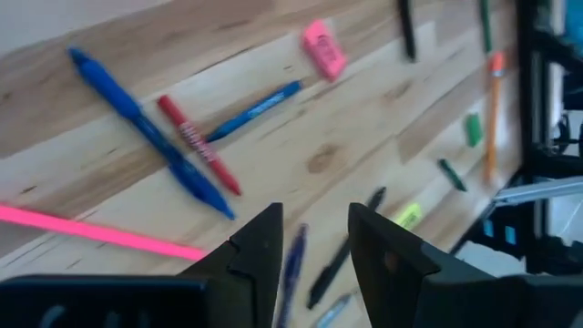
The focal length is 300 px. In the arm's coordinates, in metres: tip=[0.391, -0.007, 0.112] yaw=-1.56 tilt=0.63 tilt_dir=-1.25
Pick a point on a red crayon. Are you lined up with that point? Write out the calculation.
Red crayon: pixel (191, 135)
Where the gripper would land if lowered straight down: (207, 169)
Error right in the picture ≈ -0.011 m
Error up in the picture ≈ 0.025 m
Picture right, in the arm's axes = (cos(yaw), sin(yaw)) = (cos(-1.56), sin(-1.56)) = (0.011, -1.000)
Picture up, in the arm's axes = (-sin(yaw), cos(yaw)) = (1.000, 0.011)
Move = error right × picture right + error up × picture up = -0.011 × (0.011, -1.000) + 0.025 × (1.000, 0.011) = (0.025, 0.011) m
Target = tip + move = (0.391, -0.007) + (0.025, 0.011) = (0.416, 0.004) m
Length of the move = √(0.025² + 0.011²) = 0.027 m
Lined up (within 0.02 m)? 0.027 ≥ 0.02, so no
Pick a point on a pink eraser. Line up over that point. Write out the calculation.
Pink eraser: pixel (322, 48)
Where the gripper would land if lowered straight down: (207, 169)
Error right in the picture ≈ 0.101 m
Error up in the picture ≈ 0.094 m
Picture right, in the arm's axes = (cos(yaw), sin(yaw)) = (cos(-1.56), sin(-1.56)) = (0.011, -1.000)
Picture up, in the arm's axes = (-sin(yaw), cos(yaw)) = (1.000, 0.011)
Move = error right × picture right + error up × picture up = 0.101 × (0.011, -1.000) + 0.094 × (1.000, 0.011) = (0.095, -0.100) m
Target = tip + move = (0.391, -0.007) + (0.095, -0.100) = (0.486, -0.107) m
Length of the move = √(0.095² + (-0.100)²) = 0.138 m
Already lined up (within 0.02 m)? 0.138 ≥ 0.02, so no
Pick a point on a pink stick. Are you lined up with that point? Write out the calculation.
Pink stick: pixel (114, 238)
Where the gripper would land if lowered straight down: (207, 169)
Error right in the picture ≈ -0.062 m
Error up in the picture ≈ -0.037 m
Picture right, in the arm's axes = (cos(yaw), sin(yaw)) = (cos(-1.56), sin(-1.56)) = (0.011, -1.000)
Picture up, in the arm's axes = (-sin(yaw), cos(yaw)) = (1.000, 0.011)
Move = error right × picture right + error up × picture up = -0.062 × (0.011, -1.000) + (-0.037) × (1.000, 0.011) = (-0.038, 0.062) m
Target = tip + move = (0.391, -0.007) + (-0.038, 0.062) = (0.353, 0.055) m
Length of the move = √((-0.038)² + 0.062²) = 0.073 m
Lined up (within 0.02 m)? 0.073 ≥ 0.02, so no
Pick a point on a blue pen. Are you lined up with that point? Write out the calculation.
Blue pen: pixel (94, 73)
Where the gripper would land if lowered straight down: (207, 169)
Error right in the picture ≈ -0.062 m
Error up in the picture ≈ 0.063 m
Picture right, in the arm's axes = (cos(yaw), sin(yaw)) = (cos(-1.56), sin(-1.56)) = (0.011, -1.000)
Picture up, in the arm's axes = (-sin(yaw), cos(yaw)) = (1.000, 0.011)
Move = error right × picture right + error up × picture up = -0.062 × (0.011, -1.000) + 0.063 × (1.000, 0.011) = (0.062, 0.063) m
Target = tip + move = (0.391, -0.007) + (0.062, 0.063) = (0.453, 0.056) m
Length of the move = √(0.062² + 0.063²) = 0.088 m
Lined up (within 0.02 m)? 0.088 ≥ 0.02, so no
